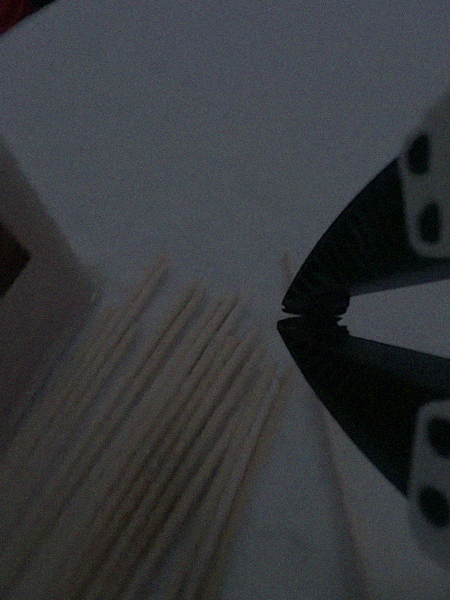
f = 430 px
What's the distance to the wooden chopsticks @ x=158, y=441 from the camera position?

Approximately 21.1 cm

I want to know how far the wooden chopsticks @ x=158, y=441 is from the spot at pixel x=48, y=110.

Approximately 30.9 cm

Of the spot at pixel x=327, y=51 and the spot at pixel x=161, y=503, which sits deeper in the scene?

The spot at pixel x=327, y=51

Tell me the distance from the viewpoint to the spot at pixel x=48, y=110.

Approximately 37.4 cm

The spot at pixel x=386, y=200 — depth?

Approximately 8.7 cm

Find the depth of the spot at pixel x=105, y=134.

Approximately 35.2 cm

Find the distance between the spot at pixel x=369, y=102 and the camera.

Approximately 33.8 cm

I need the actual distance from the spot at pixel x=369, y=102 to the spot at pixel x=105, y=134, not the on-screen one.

Approximately 21.0 cm

